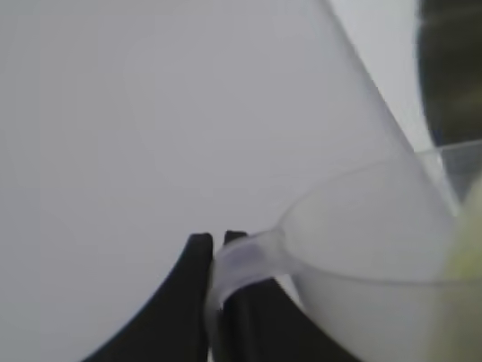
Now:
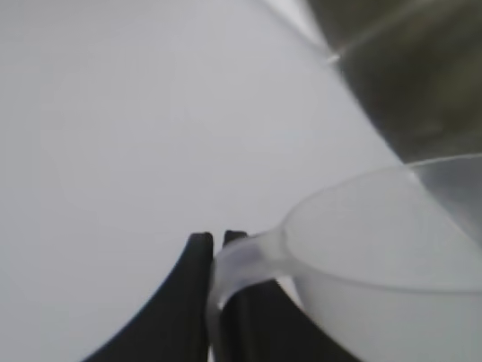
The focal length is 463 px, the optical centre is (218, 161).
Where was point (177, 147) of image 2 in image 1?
[203, 123]
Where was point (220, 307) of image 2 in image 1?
moved
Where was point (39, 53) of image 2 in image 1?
[79, 13]
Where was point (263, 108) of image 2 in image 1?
[289, 97]
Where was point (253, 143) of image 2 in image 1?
[276, 129]
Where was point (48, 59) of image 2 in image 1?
[88, 21]
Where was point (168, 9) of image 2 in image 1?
out of view
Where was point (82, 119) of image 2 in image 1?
[114, 83]
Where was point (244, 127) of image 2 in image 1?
[269, 112]
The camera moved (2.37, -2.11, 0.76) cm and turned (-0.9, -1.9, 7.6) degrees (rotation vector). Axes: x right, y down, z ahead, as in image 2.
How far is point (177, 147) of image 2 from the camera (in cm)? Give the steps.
Match in image 1: (203, 123)
Lens distortion: small
Corrected for the turn = (203, 123) rotated by (0.9, 1.9, -7.6) degrees = (213, 117)
Parallax in x = 213 - 177 = 36 px
Pixels from centre = 213 - 218 = -5 px
Depth = (focal length · move right - pixels from centre · move ahead) / parallax = (463 · 2.37 - (-5) · 0.76) / 36 = (1097.31 - (-3.8)) / 36 = 1101.11 / 36 = 30.6 cm
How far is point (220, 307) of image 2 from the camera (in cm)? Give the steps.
Match in image 1: it moved, so can't triangulate
Depth ≈ 11.7 cm
